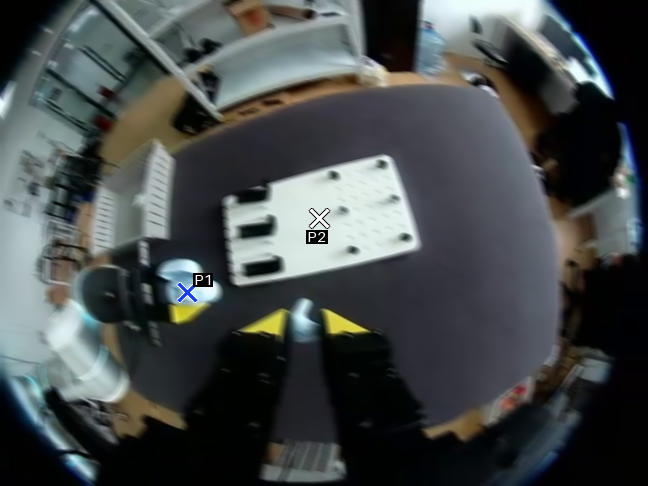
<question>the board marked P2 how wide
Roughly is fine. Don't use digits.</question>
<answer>Sixteen centimetres.</answer>
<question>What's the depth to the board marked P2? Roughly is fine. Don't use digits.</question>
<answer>Thirty-two centimetres.</answer>
